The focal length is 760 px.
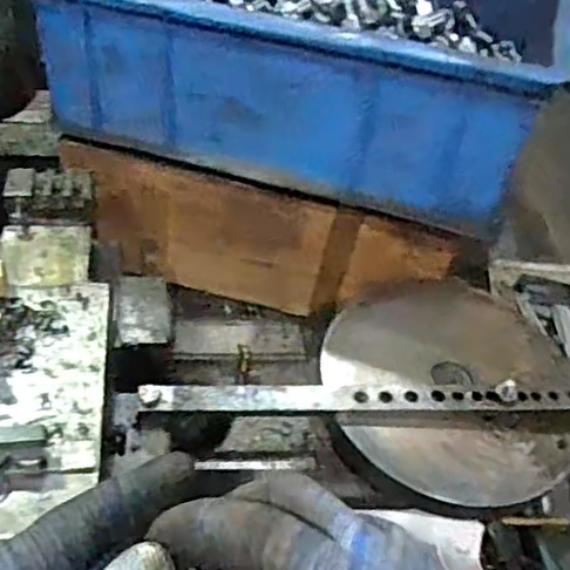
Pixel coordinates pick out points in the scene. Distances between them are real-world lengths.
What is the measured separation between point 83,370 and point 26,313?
59 mm

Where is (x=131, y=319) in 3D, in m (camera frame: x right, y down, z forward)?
(-0.115, 0.026, 0.560)

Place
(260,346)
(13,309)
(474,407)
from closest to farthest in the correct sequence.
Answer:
(13,309) < (474,407) < (260,346)

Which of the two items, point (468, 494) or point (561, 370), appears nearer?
point (468, 494)

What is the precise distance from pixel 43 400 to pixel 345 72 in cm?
30.5

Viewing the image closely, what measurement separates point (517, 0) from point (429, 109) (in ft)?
0.884

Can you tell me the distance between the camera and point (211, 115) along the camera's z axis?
599mm

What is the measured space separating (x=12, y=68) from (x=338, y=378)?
42.3 cm

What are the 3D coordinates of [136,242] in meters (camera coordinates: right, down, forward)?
(-0.147, -0.042, 0.742)

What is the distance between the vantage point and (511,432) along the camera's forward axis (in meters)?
0.536

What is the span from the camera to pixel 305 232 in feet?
2.203

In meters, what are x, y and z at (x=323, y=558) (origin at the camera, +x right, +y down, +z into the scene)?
(0.011, 0.080, 0.221)

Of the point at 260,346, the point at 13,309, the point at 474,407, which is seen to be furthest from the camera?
the point at 260,346

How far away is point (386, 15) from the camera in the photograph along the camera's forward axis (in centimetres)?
66.9

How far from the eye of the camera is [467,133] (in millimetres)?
555

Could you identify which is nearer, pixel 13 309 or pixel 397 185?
pixel 13 309

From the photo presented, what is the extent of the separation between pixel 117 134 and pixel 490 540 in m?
0.448

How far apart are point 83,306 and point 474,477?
28.6 cm

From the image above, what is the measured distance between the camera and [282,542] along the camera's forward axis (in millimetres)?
222

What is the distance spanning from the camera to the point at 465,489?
0.512m

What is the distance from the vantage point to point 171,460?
282 mm

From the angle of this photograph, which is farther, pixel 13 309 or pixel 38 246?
pixel 38 246

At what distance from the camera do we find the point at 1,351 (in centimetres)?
46.0
